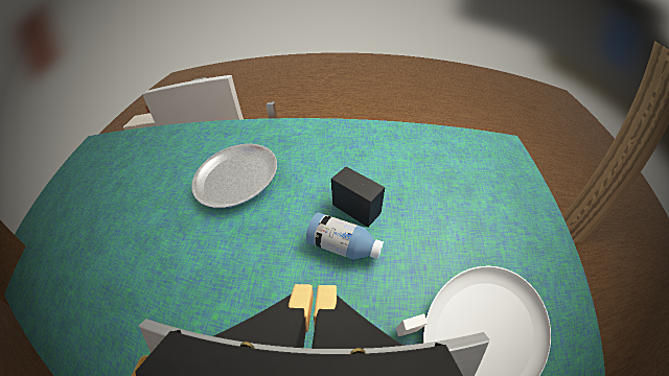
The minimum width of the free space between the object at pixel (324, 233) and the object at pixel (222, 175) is 5.7 inches.
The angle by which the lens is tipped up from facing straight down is 43°.
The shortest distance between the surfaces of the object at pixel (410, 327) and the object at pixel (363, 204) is 7.5 inches.
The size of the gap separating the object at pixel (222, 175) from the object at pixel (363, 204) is 5.5 inches.
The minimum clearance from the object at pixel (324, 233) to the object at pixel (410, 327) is 4.4 inches.
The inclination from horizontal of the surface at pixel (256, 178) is 0°.
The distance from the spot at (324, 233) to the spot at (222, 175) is 12.9 inches.
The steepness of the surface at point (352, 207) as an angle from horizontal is 90°.
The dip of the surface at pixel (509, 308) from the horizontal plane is 0°.
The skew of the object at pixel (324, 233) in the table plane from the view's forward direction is 64°.
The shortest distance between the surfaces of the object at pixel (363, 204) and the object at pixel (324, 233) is 1.0 inches.
